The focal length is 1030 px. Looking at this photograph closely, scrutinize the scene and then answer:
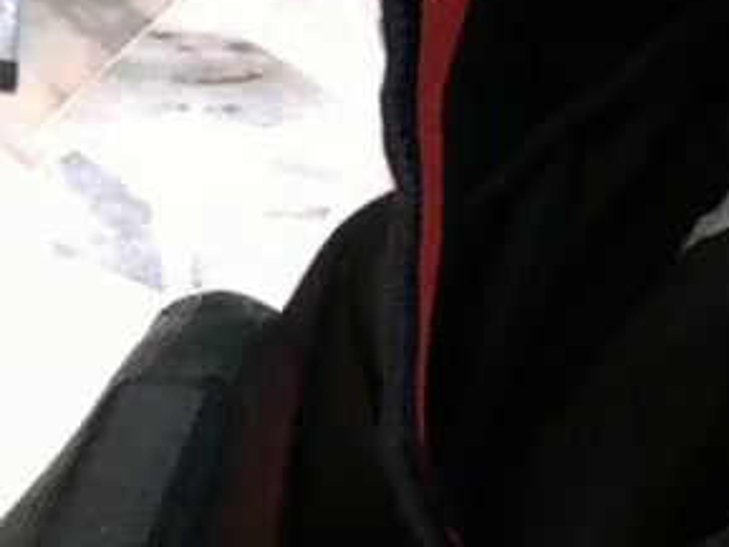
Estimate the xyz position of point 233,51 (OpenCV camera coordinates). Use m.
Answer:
(-0.156, -0.269, 1.255)

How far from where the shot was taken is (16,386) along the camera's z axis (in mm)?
897

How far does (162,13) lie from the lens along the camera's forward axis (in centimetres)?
125.9

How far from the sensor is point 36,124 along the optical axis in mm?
1086

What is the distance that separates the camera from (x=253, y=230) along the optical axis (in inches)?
42.72

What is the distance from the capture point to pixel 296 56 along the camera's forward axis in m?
1.286

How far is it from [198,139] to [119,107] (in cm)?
9.1

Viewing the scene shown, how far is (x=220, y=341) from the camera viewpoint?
8.2 cm

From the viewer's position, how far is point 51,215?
101.8 cm

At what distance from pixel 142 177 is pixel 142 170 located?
1.2cm

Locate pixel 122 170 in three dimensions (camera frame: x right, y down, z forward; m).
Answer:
(-0.249, -0.107, 1.082)

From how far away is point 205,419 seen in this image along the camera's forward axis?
71 mm

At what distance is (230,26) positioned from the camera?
1283mm

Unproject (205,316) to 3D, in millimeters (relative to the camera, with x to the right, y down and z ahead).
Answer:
(-13, 4, 88)
